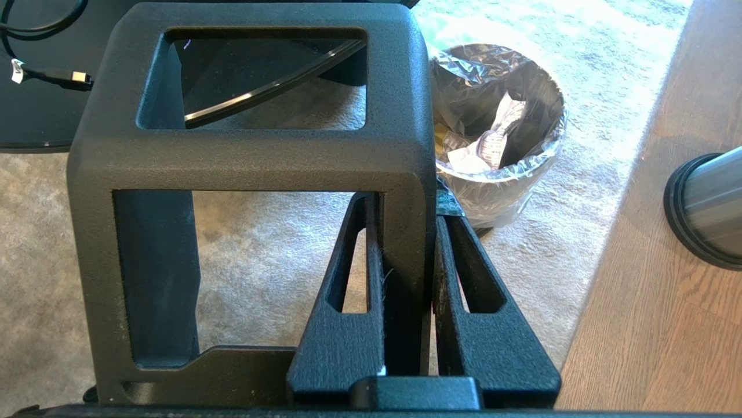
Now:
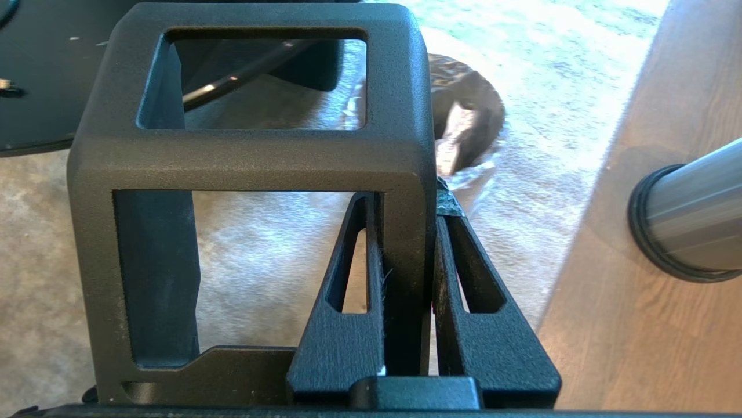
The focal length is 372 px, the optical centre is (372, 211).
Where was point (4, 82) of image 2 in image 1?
[82, 75]
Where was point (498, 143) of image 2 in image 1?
[559, 131]
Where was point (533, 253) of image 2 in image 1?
[572, 244]
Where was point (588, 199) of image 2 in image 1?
[624, 189]
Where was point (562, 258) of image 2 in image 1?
[600, 248]
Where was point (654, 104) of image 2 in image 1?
[686, 93]
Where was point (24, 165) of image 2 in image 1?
[56, 164]
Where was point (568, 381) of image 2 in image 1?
[612, 370]
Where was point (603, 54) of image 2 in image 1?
[632, 45]
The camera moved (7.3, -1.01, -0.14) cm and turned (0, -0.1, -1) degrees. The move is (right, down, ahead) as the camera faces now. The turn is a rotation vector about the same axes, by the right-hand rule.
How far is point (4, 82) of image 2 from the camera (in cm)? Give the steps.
Match in image 1: (82, 75)
Lens distortion: small
Corrected for the turn = (82, 75) rotated by (0, 0.1, 1) degrees = (85, 70)
Parallax in x = 85 - 4 = 81 px
Pixels from centre = 85 - 372 = -287 px
Depth = (focal length × move right - pixels from centre × move ahead) / parallax = (372 × 7.3 - (-287) × (-0.14)) / 81 = (2715.6 - 40.18) / 81 = 2675.42 / 81 = 33.0 cm
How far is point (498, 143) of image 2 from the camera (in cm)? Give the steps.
Match in image 1: (559, 131)
Lens distortion: small
Corrected for the turn = (559, 131) rotated by (0, 0.1, 1) degrees = (561, 134)
Parallax in x = 561 - 498 = 63 px
Pixels from centre = 561 - 372 = 189 px
Depth = (focal length × move right - pixels from centre × move ahead) / parallax = (372 × 7.3 - 189 × (-0.14)) / 63 = (2715.6 - (-26.46)) / 63 = 2742.06 / 63 = 43.5 cm
